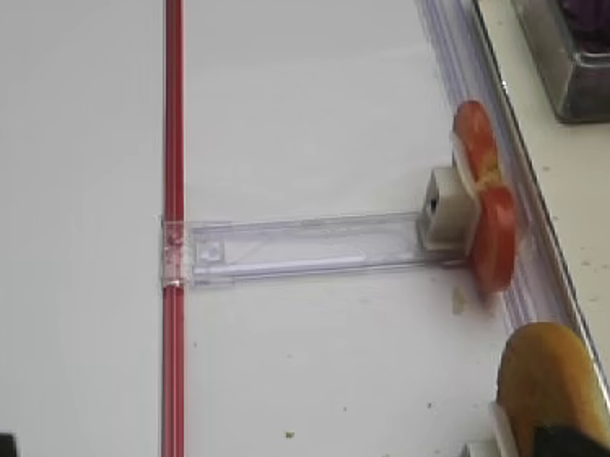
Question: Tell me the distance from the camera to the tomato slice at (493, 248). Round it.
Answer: 14 inches

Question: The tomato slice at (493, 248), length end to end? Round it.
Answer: 2 inches

